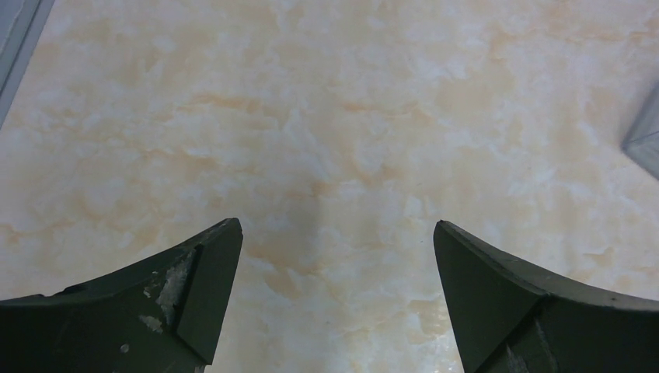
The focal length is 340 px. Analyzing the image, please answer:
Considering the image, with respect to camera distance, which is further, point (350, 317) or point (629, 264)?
point (629, 264)

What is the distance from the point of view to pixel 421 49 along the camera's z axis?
0.292m

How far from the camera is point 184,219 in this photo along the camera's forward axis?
0.234 meters

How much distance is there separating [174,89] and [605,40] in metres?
0.397

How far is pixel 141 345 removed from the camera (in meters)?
0.075

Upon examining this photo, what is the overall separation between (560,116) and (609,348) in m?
0.300

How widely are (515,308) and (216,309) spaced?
9.7 cm

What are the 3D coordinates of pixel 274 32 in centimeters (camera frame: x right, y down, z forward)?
(-5.0, -12.8, 27.7)

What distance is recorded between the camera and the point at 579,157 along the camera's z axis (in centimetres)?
28.7

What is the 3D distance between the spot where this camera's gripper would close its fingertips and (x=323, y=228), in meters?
0.097

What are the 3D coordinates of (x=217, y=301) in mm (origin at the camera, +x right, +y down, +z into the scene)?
(-43, 42, 122)

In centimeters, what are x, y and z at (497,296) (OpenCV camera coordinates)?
(4.4, 3.0, 9.0)

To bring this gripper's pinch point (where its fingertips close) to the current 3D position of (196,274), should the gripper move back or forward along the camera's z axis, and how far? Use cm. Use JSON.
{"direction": "back", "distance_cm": 4.6}

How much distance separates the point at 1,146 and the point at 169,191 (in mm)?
117

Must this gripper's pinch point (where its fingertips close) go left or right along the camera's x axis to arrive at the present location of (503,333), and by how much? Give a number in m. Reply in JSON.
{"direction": "right", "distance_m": 0.044}

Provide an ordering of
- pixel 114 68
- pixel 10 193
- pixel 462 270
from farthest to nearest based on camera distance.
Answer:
pixel 114 68 → pixel 10 193 → pixel 462 270

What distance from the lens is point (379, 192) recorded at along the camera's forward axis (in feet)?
0.843

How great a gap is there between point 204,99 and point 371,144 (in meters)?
0.134

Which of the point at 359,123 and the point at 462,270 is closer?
the point at 462,270

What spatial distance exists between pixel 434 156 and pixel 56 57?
29.9 cm

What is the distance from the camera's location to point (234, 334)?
0.726 feet

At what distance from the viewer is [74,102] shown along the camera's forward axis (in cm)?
24.3

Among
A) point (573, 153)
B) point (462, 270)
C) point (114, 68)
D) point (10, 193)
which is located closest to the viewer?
point (462, 270)

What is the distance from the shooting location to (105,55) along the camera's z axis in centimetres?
25.4

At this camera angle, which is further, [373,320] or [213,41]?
[213,41]

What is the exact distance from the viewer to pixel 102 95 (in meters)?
0.247

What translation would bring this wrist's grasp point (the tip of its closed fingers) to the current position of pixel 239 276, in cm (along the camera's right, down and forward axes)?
(-6.5, 4.2, 8.1)
